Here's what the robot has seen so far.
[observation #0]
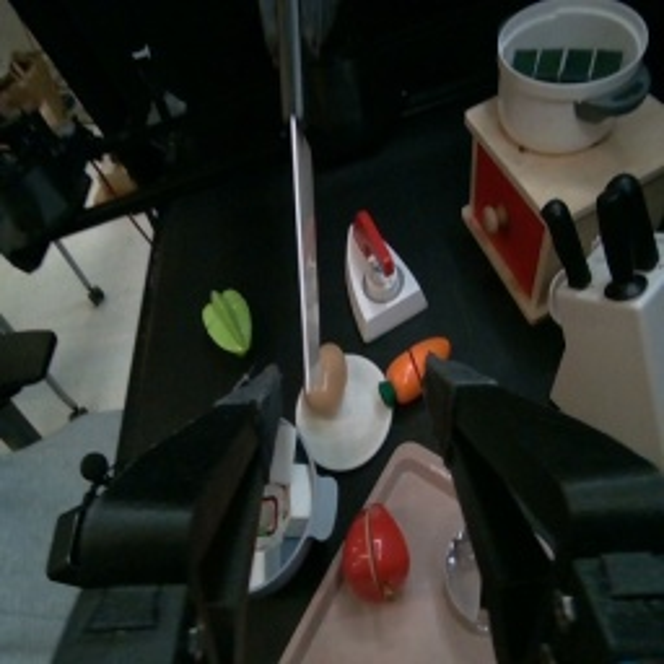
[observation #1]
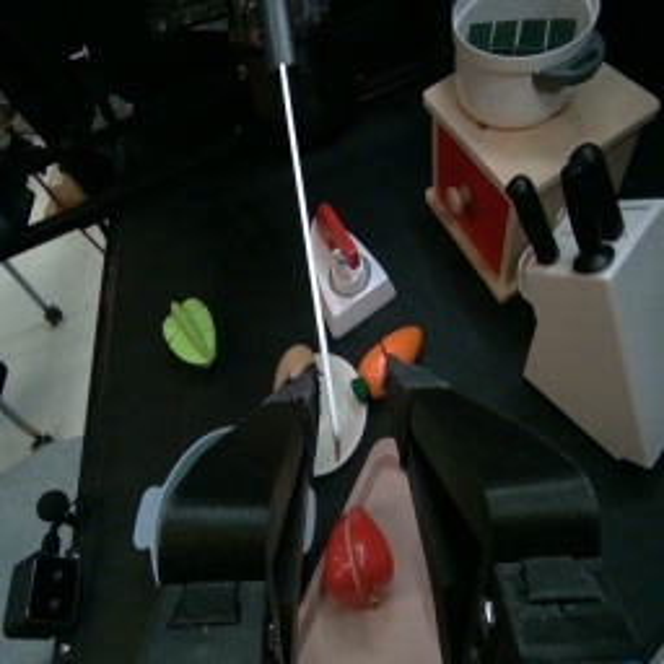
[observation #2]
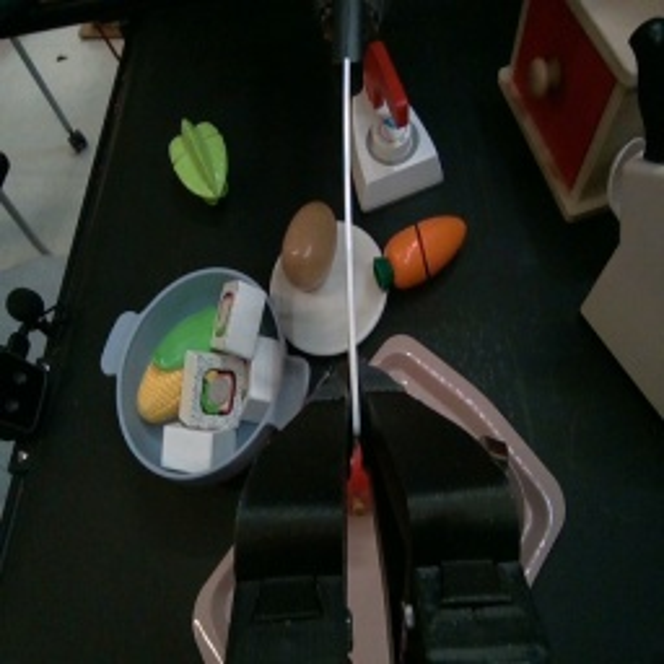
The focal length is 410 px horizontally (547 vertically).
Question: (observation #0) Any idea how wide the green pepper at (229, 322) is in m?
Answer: approx. 0.059 meters

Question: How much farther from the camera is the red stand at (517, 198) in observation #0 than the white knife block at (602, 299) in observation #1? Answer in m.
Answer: 0.124 meters

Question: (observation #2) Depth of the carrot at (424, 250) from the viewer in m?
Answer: approx. 0.319 meters

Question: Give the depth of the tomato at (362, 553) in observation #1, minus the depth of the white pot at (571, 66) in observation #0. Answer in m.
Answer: -0.068 meters

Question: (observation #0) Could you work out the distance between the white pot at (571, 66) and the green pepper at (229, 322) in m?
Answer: approx. 0.392 meters

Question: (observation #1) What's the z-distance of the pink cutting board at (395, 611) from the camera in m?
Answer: approx. 0.315 meters

